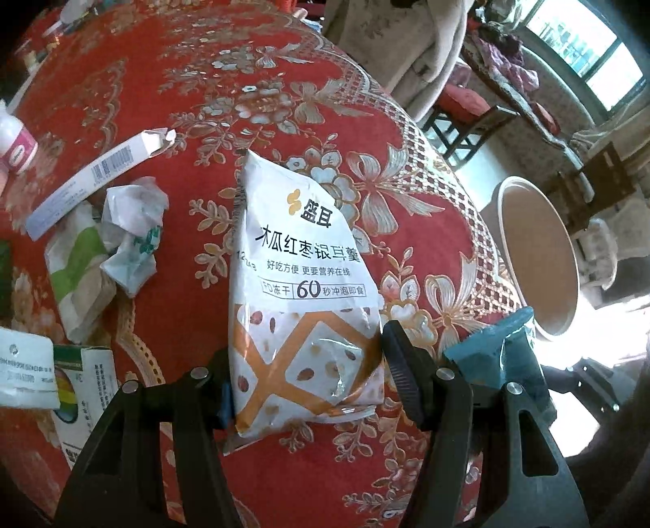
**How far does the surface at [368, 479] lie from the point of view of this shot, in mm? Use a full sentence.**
Along the camera's viewing axis, the surface at [368, 479] is 109 mm out.

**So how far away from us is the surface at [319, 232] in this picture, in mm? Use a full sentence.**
The distance from the camera to the surface at [319, 232] is 119 mm.

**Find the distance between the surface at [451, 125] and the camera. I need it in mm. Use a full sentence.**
The camera's distance to the surface at [451, 125] comes out to 1274 mm.

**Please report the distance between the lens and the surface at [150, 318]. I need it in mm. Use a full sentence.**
The surface at [150, 318] is at a depth of 116 mm.

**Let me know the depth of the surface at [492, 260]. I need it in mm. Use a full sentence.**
In this image, the depth of the surface at [492, 260] is roughly 168 mm.

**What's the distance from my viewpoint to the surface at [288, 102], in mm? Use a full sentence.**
The estimated depth of the surface at [288, 102] from the camera is 178 mm.

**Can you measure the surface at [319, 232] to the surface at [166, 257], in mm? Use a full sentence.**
A straight line from the surface at [319, 232] to the surface at [166, 257] would be 91 mm long.

